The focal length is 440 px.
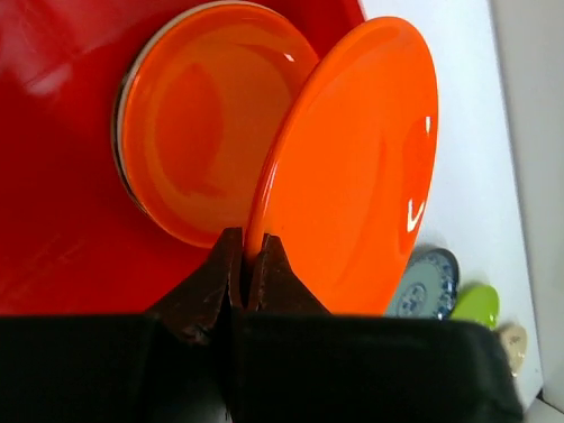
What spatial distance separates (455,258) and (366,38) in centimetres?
43.6

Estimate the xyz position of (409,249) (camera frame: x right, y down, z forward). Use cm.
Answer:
(6.5, 1.9, 22.8)

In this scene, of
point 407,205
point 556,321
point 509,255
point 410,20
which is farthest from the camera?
point 556,321

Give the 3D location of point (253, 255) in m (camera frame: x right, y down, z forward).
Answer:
(-0.008, 0.012, 0.124)

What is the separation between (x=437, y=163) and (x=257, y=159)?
0.864ft

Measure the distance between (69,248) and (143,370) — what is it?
25.0cm

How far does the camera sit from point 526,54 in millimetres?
471

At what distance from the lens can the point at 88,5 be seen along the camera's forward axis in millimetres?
230

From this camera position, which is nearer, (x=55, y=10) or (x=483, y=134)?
(x=55, y=10)

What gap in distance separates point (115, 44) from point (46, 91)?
4.6cm

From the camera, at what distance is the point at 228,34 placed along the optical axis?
24.5 centimetres

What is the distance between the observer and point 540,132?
527 mm

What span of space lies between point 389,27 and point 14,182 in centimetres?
20.7

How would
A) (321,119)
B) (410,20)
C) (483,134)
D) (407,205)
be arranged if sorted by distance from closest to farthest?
(321,119), (407,205), (410,20), (483,134)

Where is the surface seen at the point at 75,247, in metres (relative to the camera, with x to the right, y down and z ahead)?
(-0.125, 0.022, 0.266)

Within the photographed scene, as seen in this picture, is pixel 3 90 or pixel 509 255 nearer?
pixel 3 90

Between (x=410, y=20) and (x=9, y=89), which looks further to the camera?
(x=410, y=20)

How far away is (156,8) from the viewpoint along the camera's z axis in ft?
0.830

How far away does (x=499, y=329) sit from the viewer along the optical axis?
0.714 metres

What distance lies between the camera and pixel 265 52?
0.861 feet

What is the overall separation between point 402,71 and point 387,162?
43mm

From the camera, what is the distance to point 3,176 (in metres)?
0.231

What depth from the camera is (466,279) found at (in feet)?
1.952
